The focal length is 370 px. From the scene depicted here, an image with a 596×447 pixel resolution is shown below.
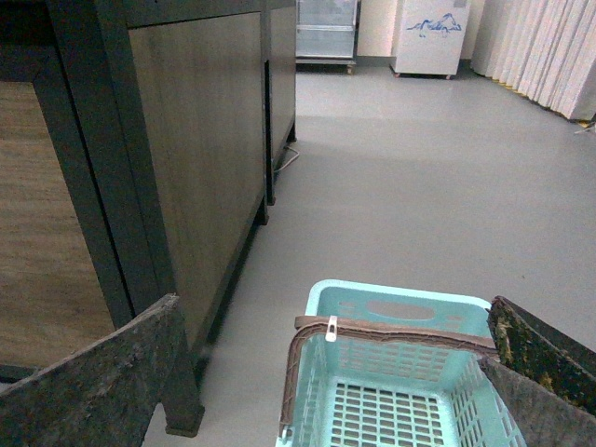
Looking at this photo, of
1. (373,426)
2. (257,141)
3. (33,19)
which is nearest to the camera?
(33,19)

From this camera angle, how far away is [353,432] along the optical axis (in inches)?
23.14

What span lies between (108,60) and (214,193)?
33.0cm

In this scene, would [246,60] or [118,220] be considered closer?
[118,220]

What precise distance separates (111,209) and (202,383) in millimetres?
417

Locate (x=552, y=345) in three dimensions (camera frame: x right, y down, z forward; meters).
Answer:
(0.055, 0.025, 0.079)

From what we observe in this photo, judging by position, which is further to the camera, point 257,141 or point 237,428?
point 257,141

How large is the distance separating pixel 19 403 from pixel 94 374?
0.53 inches

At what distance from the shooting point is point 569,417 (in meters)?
0.07

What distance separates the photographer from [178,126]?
452mm

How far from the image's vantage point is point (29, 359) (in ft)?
1.83

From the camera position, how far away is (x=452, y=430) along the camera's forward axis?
587 millimetres

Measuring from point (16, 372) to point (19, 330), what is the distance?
0.11 m

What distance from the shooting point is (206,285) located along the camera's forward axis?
1.971ft

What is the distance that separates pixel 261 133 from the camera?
1.00 m

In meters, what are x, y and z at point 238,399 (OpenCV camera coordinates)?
(-0.101, 0.297, 0.639)

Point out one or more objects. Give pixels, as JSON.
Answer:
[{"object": "basket", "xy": [372, 313]}]

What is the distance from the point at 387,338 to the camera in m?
0.37
